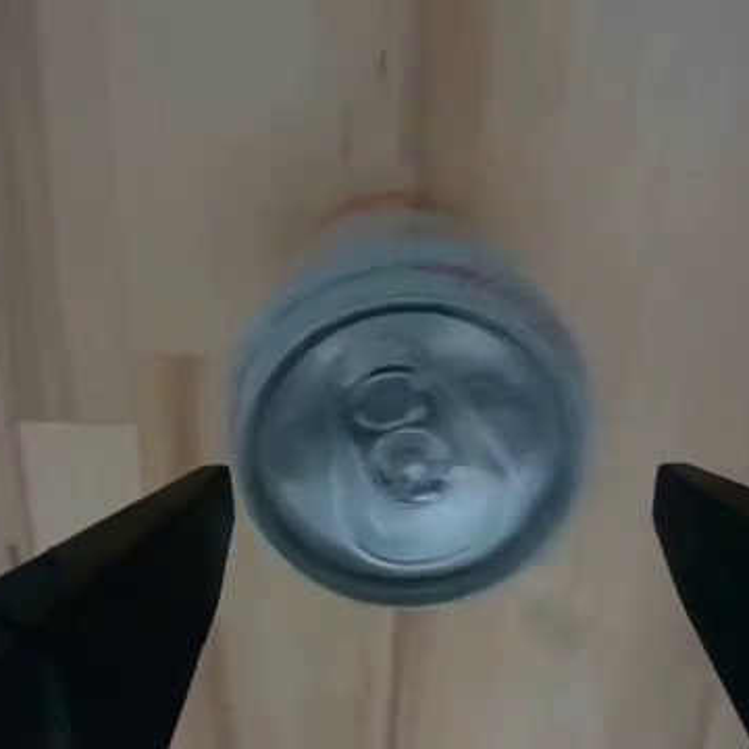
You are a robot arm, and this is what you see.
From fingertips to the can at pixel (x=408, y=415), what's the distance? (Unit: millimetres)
16 millimetres
